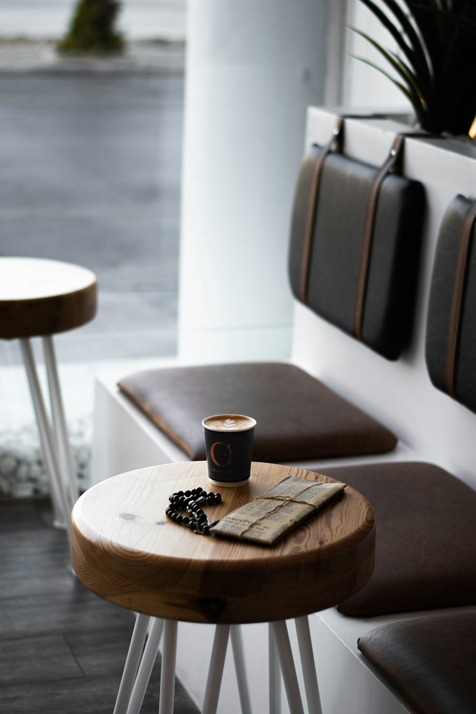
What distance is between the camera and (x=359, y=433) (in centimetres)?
328

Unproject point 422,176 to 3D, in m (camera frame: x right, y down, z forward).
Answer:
(0.39, -0.38, 3.24)

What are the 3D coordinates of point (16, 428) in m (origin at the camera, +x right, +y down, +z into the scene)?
(-0.68, 0.22, 4.71)

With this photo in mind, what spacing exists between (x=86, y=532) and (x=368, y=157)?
1897mm

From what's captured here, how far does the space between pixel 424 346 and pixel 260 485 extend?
1150mm

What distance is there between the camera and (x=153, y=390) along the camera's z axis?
11.9 feet

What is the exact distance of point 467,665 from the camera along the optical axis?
1.95 m

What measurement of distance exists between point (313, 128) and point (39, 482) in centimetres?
139

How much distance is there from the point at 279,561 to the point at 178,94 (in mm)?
3334

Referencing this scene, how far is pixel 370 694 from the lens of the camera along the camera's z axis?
2.13 m

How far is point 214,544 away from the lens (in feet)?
6.02

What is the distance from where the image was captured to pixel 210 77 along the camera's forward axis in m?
4.86

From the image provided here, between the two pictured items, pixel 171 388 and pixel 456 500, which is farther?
pixel 171 388

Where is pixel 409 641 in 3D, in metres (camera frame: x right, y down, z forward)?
(0.23, 0.38, 2.05)

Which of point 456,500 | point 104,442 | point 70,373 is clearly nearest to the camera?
point 456,500

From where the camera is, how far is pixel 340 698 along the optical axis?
89.9 inches

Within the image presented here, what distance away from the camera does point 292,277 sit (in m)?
4.05

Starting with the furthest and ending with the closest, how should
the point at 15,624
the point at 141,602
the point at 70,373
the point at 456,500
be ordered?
the point at 70,373 > the point at 15,624 > the point at 456,500 > the point at 141,602

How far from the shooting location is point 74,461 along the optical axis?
4.75 meters

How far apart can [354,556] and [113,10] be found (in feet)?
10.3

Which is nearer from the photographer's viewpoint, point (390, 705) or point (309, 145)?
point (390, 705)

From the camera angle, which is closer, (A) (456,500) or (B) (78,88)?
(A) (456,500)

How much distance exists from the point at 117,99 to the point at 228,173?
17.3 inches
